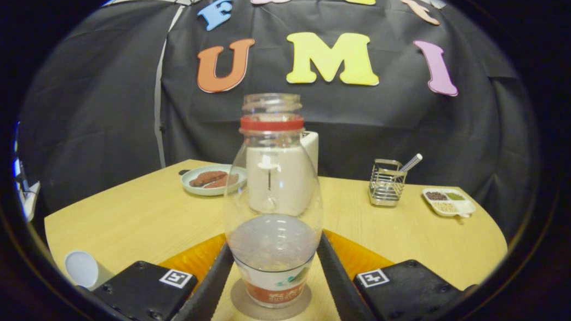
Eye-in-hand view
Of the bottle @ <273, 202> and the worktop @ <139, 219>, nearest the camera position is the bottle.
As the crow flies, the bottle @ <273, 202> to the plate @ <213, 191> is 0.396 m.
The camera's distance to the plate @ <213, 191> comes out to 0.438 m.
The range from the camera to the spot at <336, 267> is 0.087 m.
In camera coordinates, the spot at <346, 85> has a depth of 0.568 m.
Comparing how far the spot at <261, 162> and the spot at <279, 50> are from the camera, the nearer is the spot at <261, 162>.
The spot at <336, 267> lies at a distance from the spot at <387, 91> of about 0.652 m.
